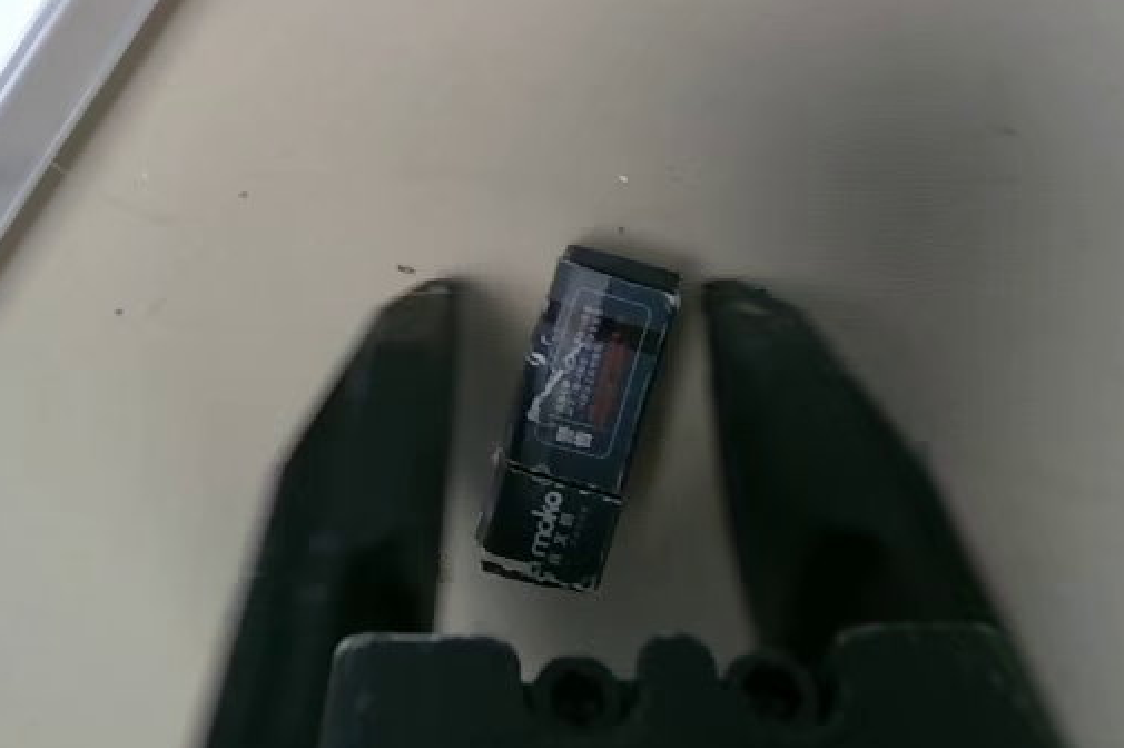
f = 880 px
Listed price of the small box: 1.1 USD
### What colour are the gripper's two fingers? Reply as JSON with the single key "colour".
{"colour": "black"}

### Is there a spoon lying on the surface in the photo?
No, there isn't.

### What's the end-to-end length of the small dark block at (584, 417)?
4 cm

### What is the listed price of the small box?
The small box is listed at 1.1 USD.

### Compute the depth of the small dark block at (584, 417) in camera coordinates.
11 cm

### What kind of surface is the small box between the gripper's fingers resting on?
A plain beige surface

